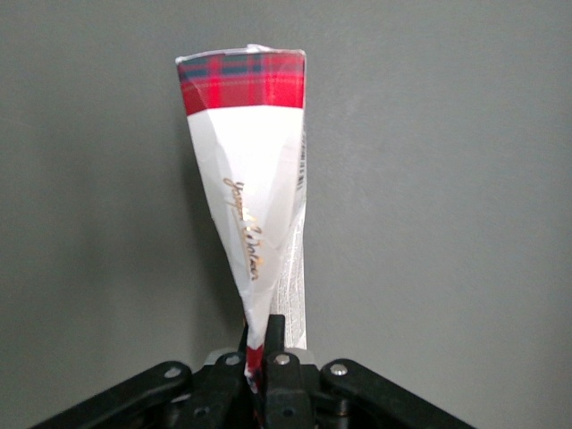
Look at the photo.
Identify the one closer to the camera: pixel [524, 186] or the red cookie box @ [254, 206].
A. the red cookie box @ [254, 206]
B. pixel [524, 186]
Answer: A.
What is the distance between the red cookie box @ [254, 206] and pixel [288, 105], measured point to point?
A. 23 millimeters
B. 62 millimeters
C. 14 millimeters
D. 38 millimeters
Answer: D.
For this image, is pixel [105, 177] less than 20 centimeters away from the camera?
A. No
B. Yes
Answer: A.
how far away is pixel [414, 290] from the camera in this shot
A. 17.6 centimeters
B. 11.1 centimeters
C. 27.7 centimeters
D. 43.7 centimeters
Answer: C.
